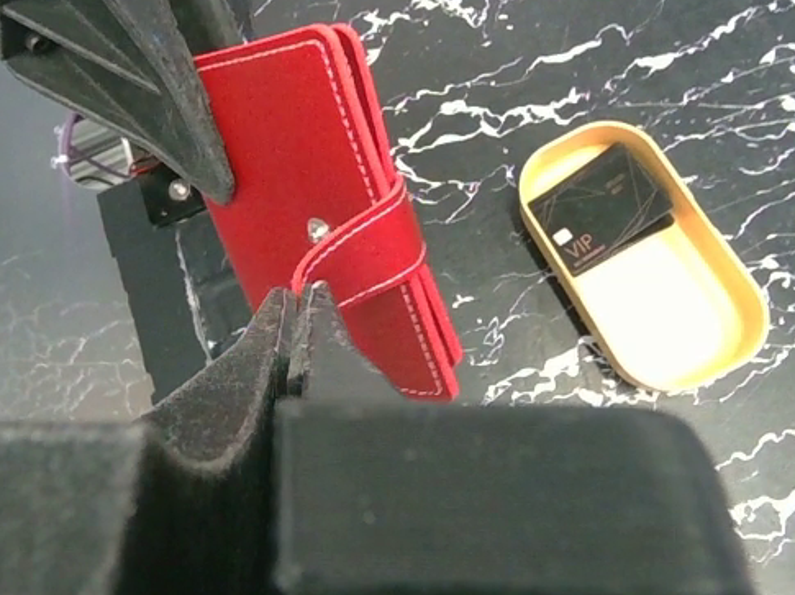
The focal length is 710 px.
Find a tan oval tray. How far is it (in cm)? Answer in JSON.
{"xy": [669, 300], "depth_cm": 49.7}
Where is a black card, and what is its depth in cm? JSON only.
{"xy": [607, 207], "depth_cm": 50.4}
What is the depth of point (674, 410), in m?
0.482
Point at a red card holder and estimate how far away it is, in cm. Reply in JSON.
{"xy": [317, 218], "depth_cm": 19.1}
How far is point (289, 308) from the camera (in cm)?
12.7
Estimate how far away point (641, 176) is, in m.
0.503
